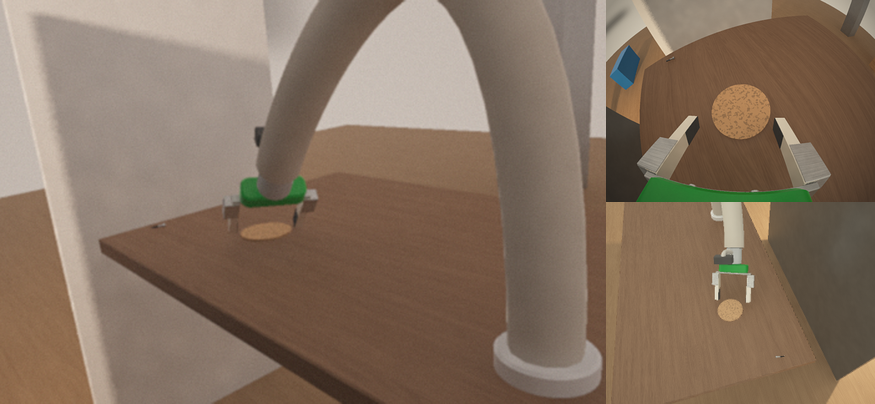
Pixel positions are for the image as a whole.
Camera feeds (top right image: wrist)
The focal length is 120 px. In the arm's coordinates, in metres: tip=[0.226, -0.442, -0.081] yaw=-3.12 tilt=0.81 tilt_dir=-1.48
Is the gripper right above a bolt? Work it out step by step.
Bolt: at (671, 59)
Where the gripper would land, going straight down: (737, 126)
Error right in the picture: about -0.181 m
Error up in the picture: about 0.167 m
Picture right, in the arm's axes = (cos(yaw), sin(yaw)) = (cos(-3.12), sin(-3.12)) = (-1.000, -0.022)
Picture up, in the arm's axes = (-sin(yaw), cos(yaw)) = (0.022, -1.000)
Move = error right * picture right + error up * picture up = -0.181 * (-1.000, -0.022) + 0.167 * (0.022, -1.000) = (0.185, -0.163) m
Goal = tip + move = (0.226, -0.442) + (0.185, -0.163) = (0.411, -0.605) m
Length of the move = sqrt(0.185^2 + (-0.163)^2) = 0.247 m
Lined up (within 0.02 m)? 0.247 >= 0.02, so no
